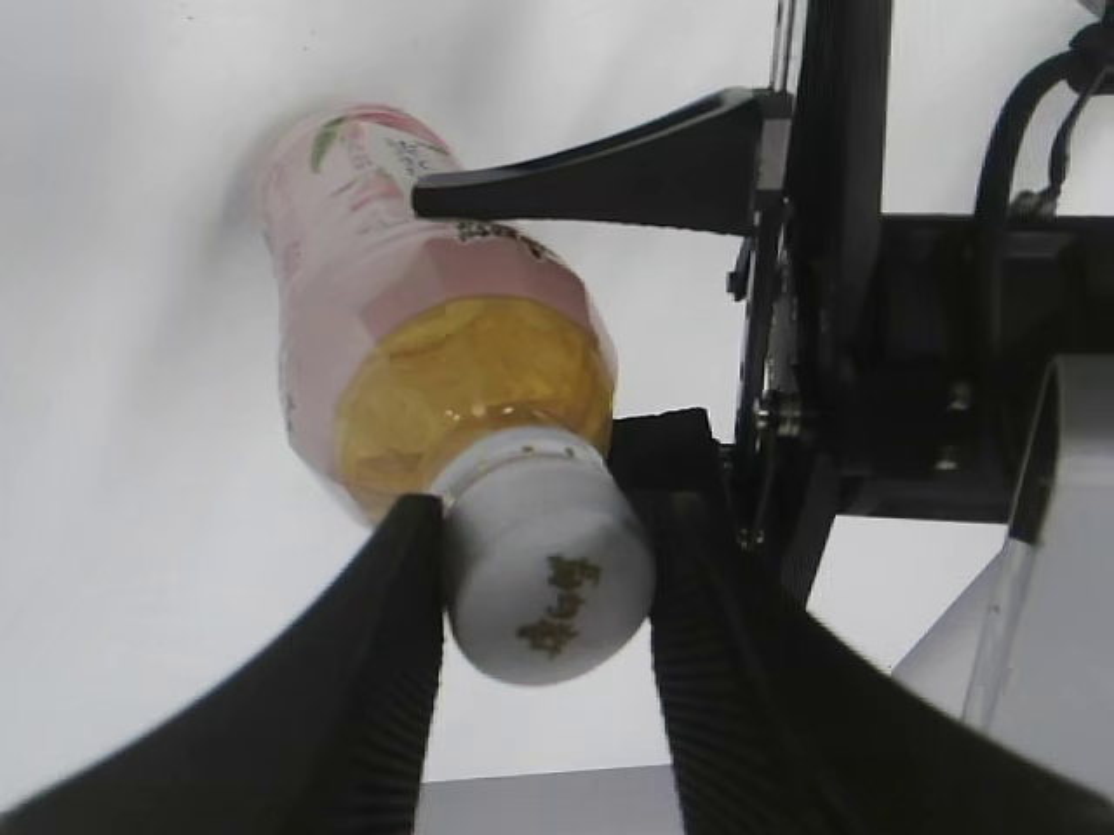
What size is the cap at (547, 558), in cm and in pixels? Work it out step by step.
Real size ≈ 3.6 cm
Edges: (532, 429), (562, 679)
Size in the image = sqrt((562 - 532)^2 + (679 - 429)^2) = 252 px
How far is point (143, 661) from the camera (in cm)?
40.6
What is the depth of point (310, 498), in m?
0.397
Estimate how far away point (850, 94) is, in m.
0.156
